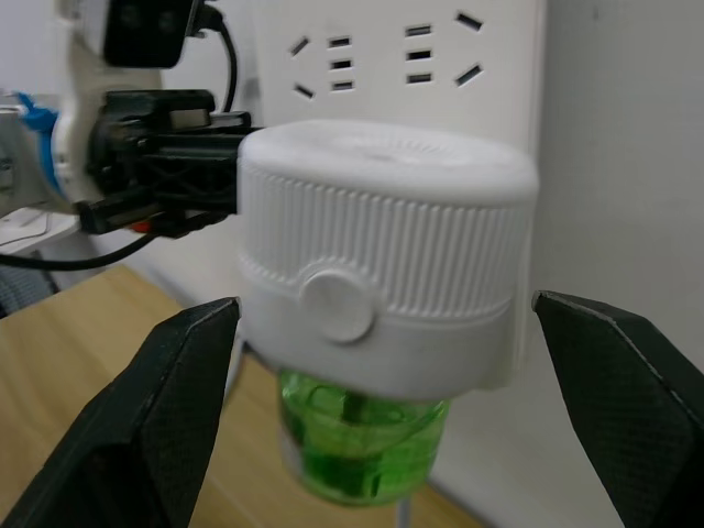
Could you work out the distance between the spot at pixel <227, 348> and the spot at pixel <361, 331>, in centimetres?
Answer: 3 cm
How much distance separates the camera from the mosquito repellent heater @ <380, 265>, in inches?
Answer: 3 in
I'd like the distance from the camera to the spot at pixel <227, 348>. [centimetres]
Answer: 9 cm
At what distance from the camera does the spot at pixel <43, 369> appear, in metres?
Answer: 0.45 m
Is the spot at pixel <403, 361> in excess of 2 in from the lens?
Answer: Yep
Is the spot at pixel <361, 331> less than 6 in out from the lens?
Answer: Yep
